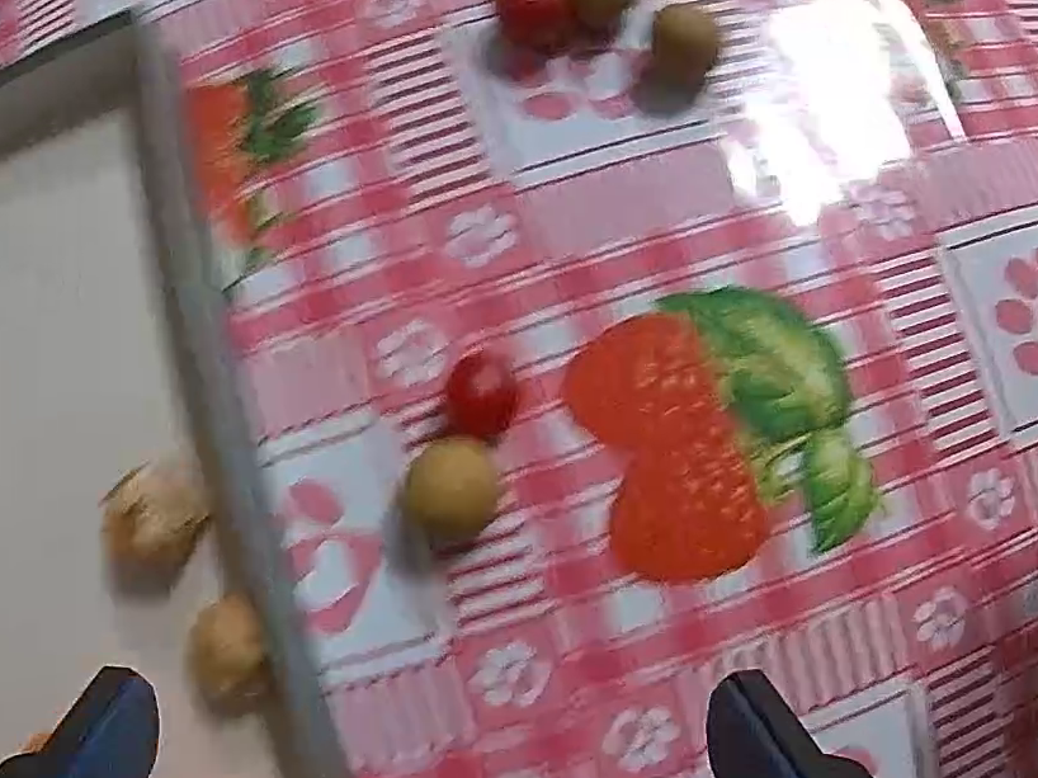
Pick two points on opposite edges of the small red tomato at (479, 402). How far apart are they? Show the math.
Physical span ≈ 2.3 cm
Endpoints: (473, 436), (490, 353)
Span in the image = √((490 − 473)² + (436 − 353)²) = 85 px
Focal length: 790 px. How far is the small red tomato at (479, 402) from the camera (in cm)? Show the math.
Depth = focal length × physical span ÷ span in the image = 790 × 2.3 ÷ 85 = 21.4 cm
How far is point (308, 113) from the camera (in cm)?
23.5
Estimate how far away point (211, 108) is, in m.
0.24
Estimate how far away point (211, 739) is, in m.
0.22
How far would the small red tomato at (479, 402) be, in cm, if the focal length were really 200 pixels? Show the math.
Depth = focal length × physical span ÷ span in the image = 200 × 2.3 ÷ 85 = 5.4 cm
